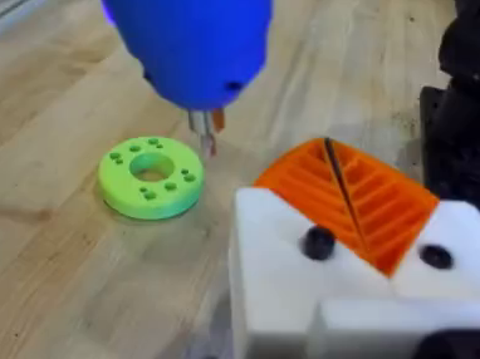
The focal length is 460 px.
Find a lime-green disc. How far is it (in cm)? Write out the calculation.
Pixel: (150, 168)
Edges: (98, 178), (202, 178)
Size in pixels = 202 - 98 = 104 px
True size ≈ 8.5 cm
Depth = focal length × true size / size in pixels = 460 × 8.5 / 104 = 37.6 cm
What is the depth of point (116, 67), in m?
0.554
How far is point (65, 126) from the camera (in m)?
0.454
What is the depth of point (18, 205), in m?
0.368
